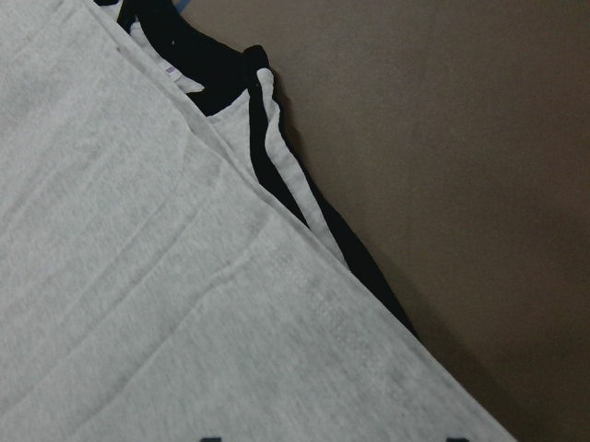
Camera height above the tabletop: 7.1 in
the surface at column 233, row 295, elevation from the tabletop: 0.0 in
